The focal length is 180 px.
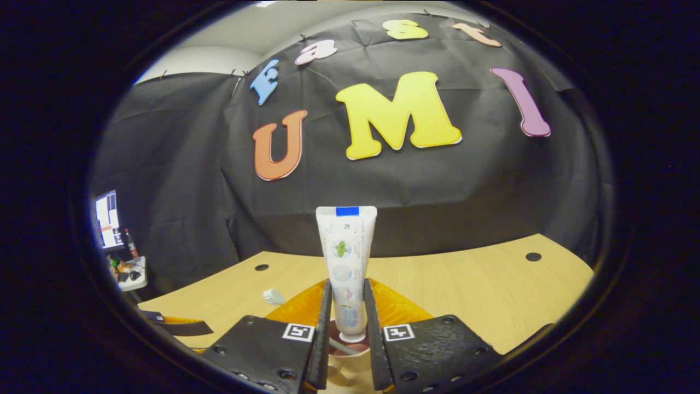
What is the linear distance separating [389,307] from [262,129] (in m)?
0.933

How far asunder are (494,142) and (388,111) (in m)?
0.344

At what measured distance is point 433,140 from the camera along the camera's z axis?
1.414 feet

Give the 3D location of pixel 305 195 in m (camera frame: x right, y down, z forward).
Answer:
(-0.167, -0.024, 0.616)

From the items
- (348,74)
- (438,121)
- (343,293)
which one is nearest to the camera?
(343,293)

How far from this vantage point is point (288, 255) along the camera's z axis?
2.145 ft

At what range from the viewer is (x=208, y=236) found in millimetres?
739

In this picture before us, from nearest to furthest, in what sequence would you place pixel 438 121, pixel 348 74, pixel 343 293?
pixel 343 293
pixel 438 121
pixel 348 74

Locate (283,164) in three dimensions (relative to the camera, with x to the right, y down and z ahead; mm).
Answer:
(-278, -172, 663)

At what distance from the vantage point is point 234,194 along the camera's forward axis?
819mm

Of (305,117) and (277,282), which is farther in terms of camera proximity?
(305,117)

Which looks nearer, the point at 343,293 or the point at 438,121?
the point at 343,293

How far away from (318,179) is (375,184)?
0.674ft

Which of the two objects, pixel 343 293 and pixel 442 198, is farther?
pixel 442 198

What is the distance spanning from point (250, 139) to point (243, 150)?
0.256 ft

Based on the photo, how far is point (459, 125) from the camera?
38.3 centimetres

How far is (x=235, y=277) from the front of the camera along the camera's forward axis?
1.457 feet

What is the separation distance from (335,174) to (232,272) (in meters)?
0.564

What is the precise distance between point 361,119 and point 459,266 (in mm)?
583

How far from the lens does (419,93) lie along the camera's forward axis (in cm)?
42.3

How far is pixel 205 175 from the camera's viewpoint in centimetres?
75.9

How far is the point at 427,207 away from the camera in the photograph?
45.8cm

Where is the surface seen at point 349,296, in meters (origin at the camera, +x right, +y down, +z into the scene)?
(-0.002, 0.080, 0.113)
